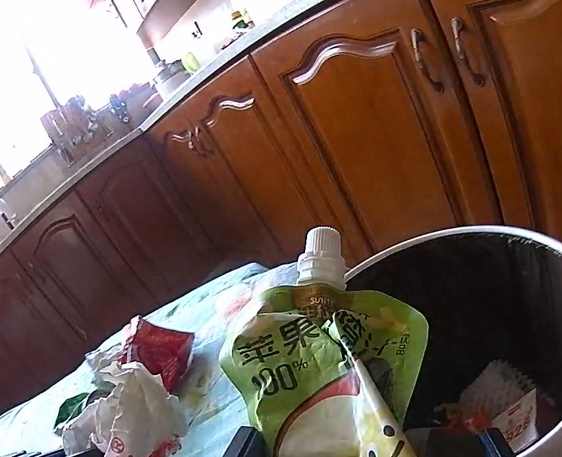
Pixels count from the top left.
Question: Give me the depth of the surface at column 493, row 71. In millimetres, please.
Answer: about 506 mm

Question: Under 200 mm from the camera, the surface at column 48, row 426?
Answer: no

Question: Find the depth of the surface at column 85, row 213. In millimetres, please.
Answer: about 1512 mm

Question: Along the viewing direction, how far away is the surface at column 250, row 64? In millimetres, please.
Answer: about 899 mm

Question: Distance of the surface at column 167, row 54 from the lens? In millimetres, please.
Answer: about 2179 mm

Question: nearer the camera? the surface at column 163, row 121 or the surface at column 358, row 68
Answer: the surface at column 358, row 68

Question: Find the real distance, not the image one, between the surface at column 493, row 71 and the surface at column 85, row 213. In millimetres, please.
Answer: about 1477 mm

